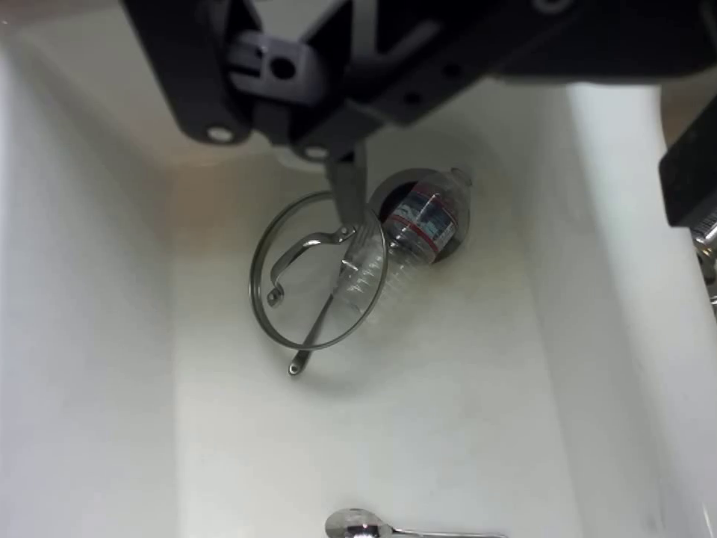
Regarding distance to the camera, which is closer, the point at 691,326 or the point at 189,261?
the point at 691,326

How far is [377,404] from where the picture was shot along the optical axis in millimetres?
319

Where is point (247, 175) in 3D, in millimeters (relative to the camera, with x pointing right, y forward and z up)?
(-72, 369, 62)

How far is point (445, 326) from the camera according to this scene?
1.048ft

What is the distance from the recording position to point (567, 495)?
28.4cm

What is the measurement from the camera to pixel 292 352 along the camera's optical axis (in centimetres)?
33.8

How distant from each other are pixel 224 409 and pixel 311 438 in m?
0.058

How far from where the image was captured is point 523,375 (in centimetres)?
30.4

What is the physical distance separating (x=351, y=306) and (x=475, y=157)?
119 mm

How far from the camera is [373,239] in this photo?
324mm

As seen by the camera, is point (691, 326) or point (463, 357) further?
point (463, 357)

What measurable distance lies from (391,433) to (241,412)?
0.092 m

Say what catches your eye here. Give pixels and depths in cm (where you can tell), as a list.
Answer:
- bottle [420,217]: 31.5 cm
- glass lid [311,272]
- drain [393,197]: 32.9 cm

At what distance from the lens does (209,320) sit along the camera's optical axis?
1.160 feet

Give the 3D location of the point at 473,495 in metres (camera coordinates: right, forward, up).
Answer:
(0.063, 0.297, -0.125)

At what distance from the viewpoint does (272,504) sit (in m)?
0.321

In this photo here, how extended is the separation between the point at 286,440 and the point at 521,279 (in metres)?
0.168
